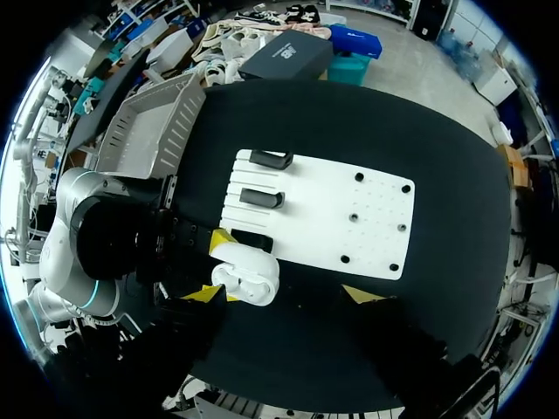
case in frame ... Yes.
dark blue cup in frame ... No.
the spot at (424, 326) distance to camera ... 9 inches.
